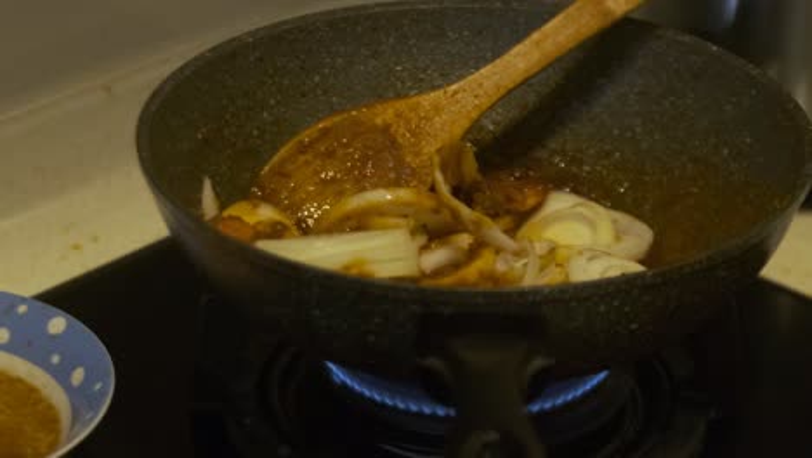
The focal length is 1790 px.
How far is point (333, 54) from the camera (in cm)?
90.3
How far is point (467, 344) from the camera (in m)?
0.67
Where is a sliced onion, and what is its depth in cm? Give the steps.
Position in the image: (387, 209)
Edges: (316, 222), (446, 209)
Apparent span = √((446 - 316)² + (222 - 209)²) = 131 px
Actual span ≈ 6.1 cm
Distance from the camera = focal length × actual span / apparent span = 1790 × 6.1 / 131 = 83.4 cm
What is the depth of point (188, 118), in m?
0.83
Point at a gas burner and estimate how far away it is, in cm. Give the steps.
Position in the image: (436, 408)
Edges: (332, 377), (595, 387)
Apparent span = √((595 - 332)² + (387 - 377)²) = 263 px
Actual span ≈ 11.4 cm
Distance from the camera = focal length × actual span / apparent span = 1790 × 11.4 / 263 = 77.6 cm
